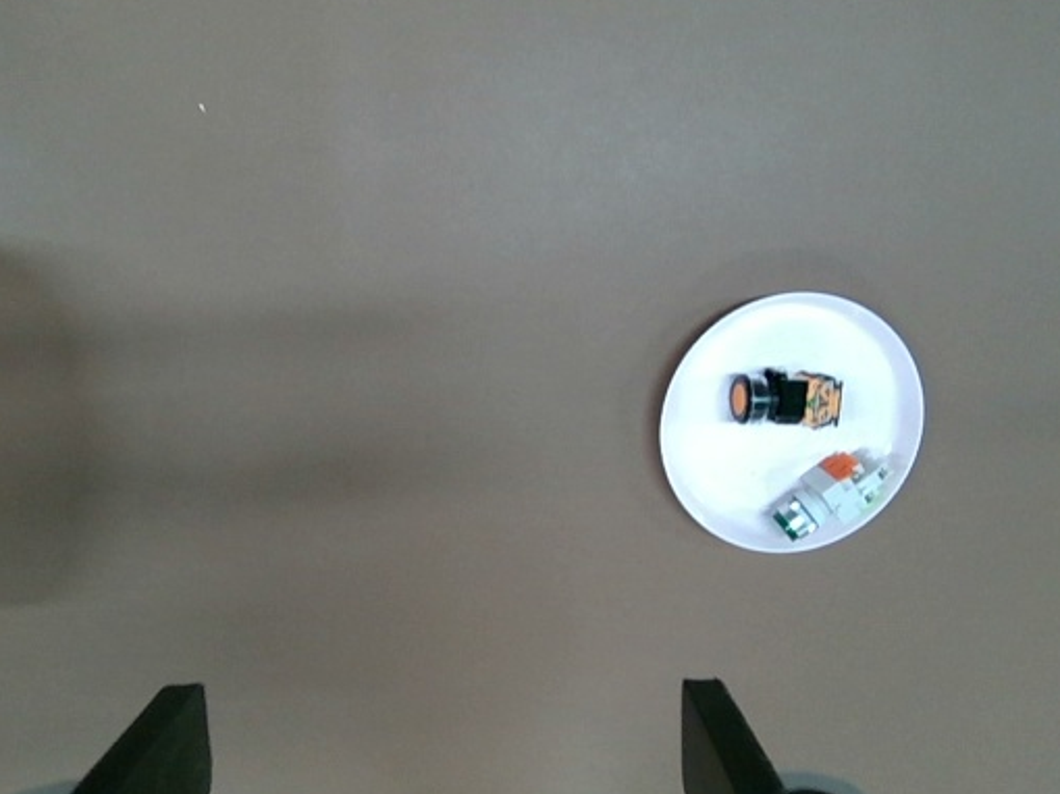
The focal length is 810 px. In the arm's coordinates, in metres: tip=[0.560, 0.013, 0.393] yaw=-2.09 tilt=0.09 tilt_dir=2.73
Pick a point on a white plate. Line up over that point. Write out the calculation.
White plate: pixel (730, 472)
Going straight down, the gripper lands at: (469, 371)
Offset right in the picture: about 0.185 m
Offset up in the picture: about -0.078 m
Picture right, in the arm's axes = (cos(yaw), sin(yaw)) = (cos(-2.09), sin(-2.09)) = (-0.496, -0.868)
Picture up, in the arm's axes = (-sin(yaw), cos(yaw)) = (0.868, -0.496)
Move = offset right * picture right + offset up * picture up = 0.185 * (-0.496, -0.868) + (-0.078) * (0.868, -0.496) = (-0.159, -0.122) m
New position = tip + move = (0.560, 0.013) + (-0.159, -0.122) = (0.401, -0.109) m
Distance to move = sqrt((-0.159)^2 + (-0.122)^2) = 0.200 m
Lined up already (within 0.02 m)? 0.200 >= 0.02, so no
